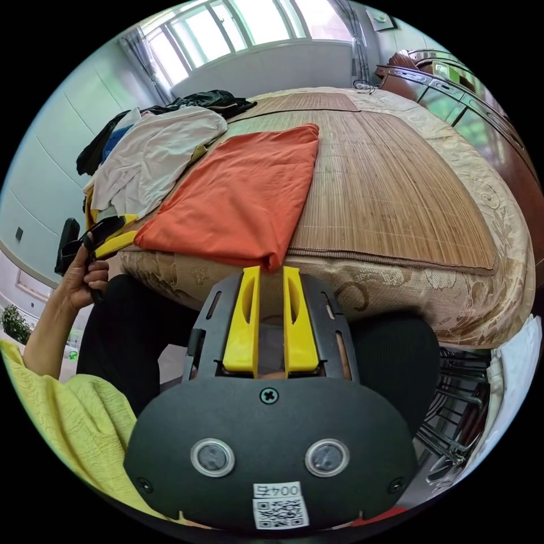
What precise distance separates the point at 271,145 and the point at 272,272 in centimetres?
34.7

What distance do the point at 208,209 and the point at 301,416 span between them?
1.006 ft

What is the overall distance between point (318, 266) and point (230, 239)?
129mm

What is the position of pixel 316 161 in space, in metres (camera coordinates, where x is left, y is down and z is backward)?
(-0.099, -0.246, -0.279)

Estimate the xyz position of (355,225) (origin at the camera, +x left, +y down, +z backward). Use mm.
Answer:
(-118, -71, -197)

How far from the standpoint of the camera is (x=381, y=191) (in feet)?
0.701

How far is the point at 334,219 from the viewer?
209mm

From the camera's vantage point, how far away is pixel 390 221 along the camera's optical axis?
18.8 centimetres

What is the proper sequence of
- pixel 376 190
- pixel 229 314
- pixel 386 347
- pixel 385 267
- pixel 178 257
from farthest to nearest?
pixel 178 257
pixel 376 190
pixel 385 267
pixel 386 347
pixel 229 314

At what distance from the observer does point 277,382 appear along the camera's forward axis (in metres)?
0.049

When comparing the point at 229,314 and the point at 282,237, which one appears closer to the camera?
the point at 229,314

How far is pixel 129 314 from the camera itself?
0.294 metres

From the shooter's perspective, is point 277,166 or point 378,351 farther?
point 277,166

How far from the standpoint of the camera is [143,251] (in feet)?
1.026

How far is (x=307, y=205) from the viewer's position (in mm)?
232

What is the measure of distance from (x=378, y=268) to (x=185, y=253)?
299mm

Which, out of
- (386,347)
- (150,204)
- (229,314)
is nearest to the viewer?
(229,314)

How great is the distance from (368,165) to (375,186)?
3.14 inches

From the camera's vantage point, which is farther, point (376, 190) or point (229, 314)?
point (376, 190)

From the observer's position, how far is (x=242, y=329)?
0.244ft

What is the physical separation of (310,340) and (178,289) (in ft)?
1.032

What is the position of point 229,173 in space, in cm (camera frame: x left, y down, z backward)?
(9.2, -23.1, -30.7)

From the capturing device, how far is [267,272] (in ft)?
0.688
